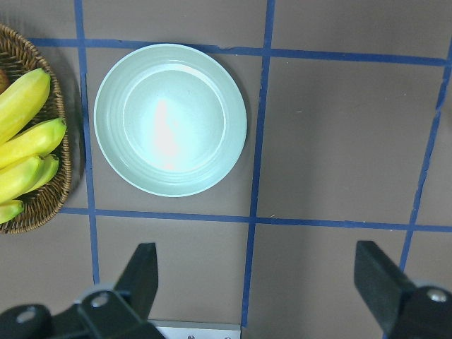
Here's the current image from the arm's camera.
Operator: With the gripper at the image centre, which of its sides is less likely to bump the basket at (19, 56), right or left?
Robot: right
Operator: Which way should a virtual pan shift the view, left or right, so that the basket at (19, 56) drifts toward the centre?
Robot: left
